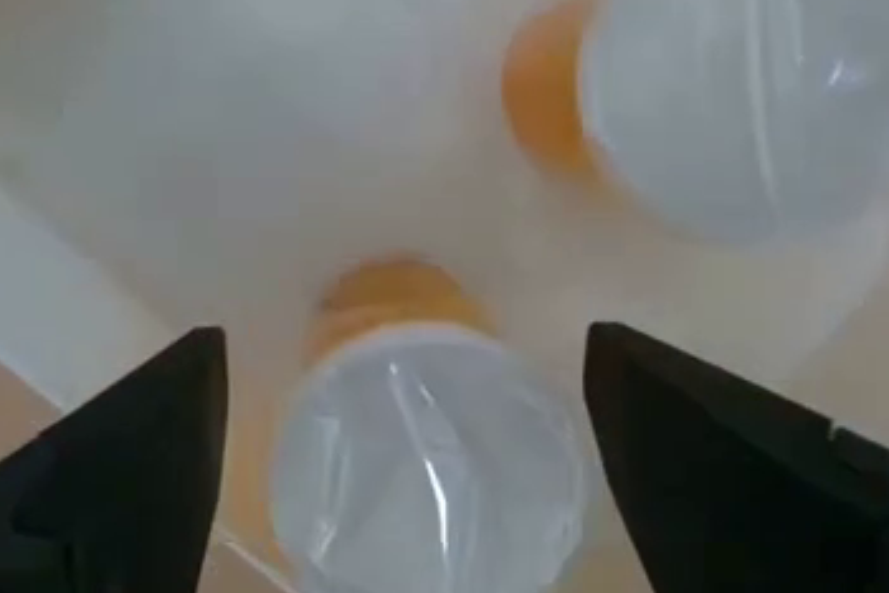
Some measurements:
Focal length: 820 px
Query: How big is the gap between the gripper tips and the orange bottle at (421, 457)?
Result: 1.2cm
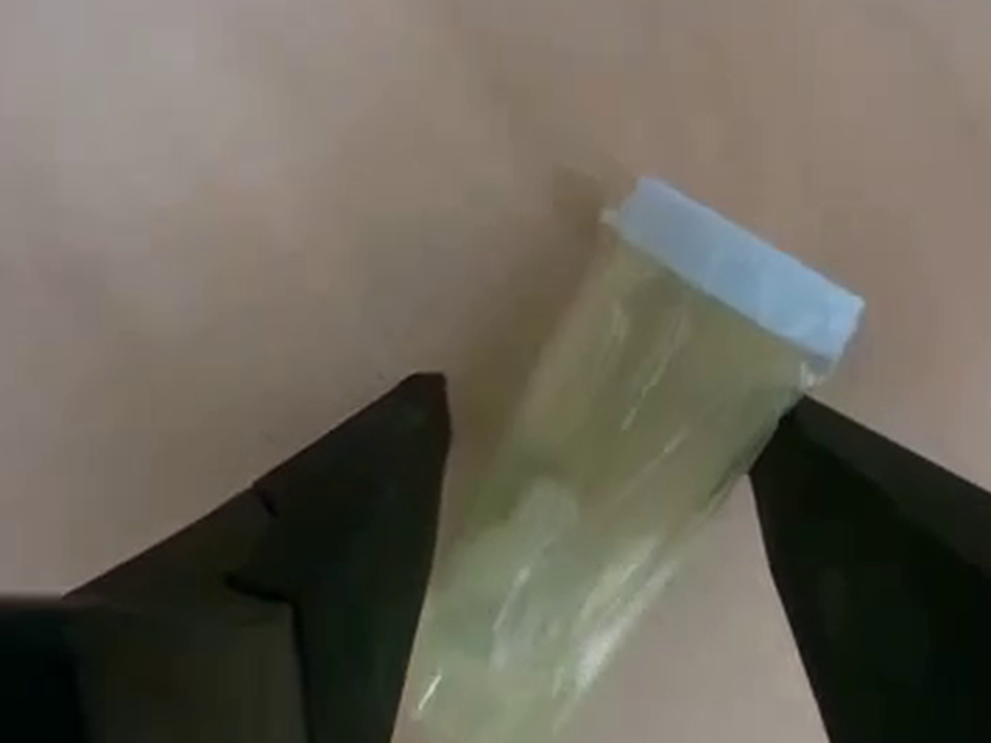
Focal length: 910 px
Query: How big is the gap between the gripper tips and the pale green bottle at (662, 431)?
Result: 1.1cm
